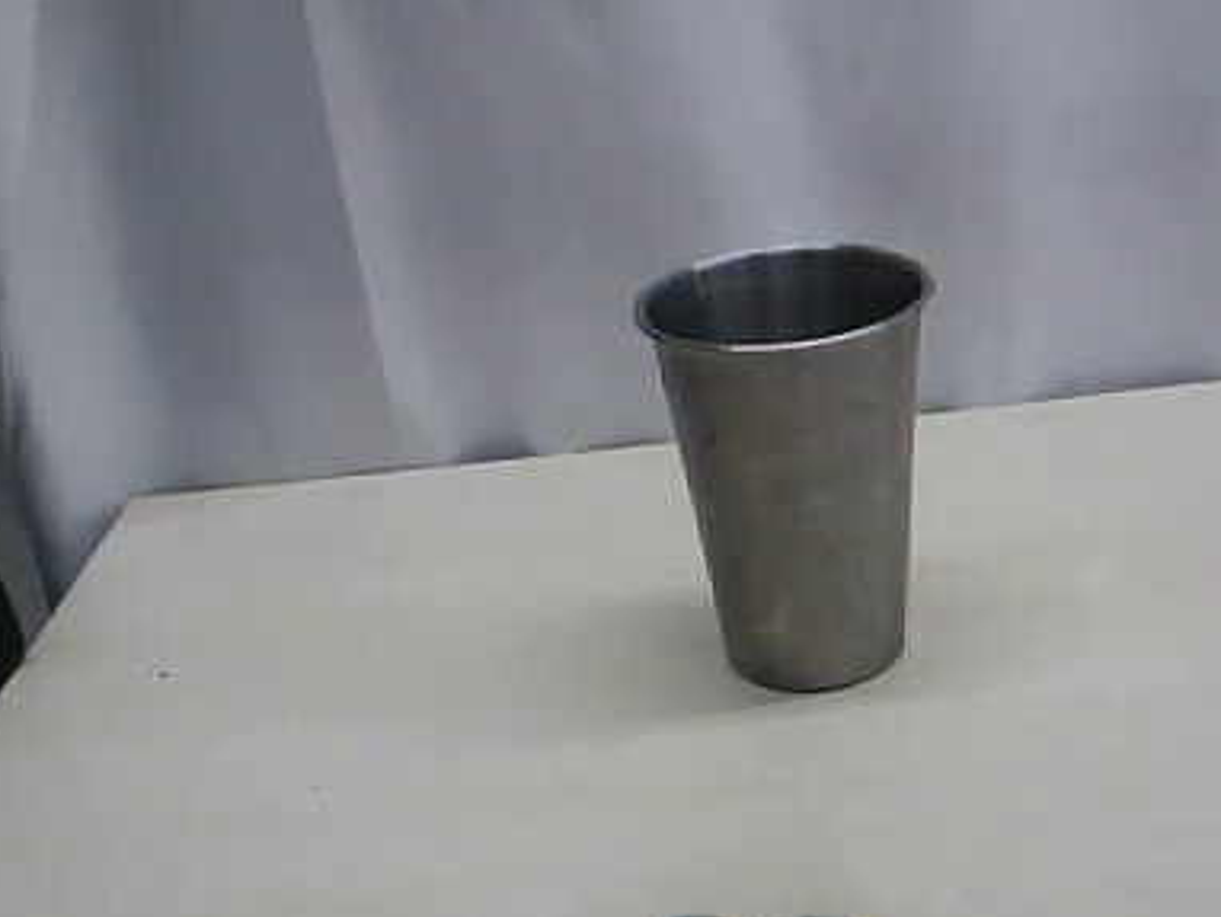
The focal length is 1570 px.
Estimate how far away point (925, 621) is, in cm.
53.7
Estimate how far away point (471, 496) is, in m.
0.67
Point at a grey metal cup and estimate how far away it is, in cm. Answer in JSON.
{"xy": [784, 464], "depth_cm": 45.0}
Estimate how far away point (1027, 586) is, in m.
0.55
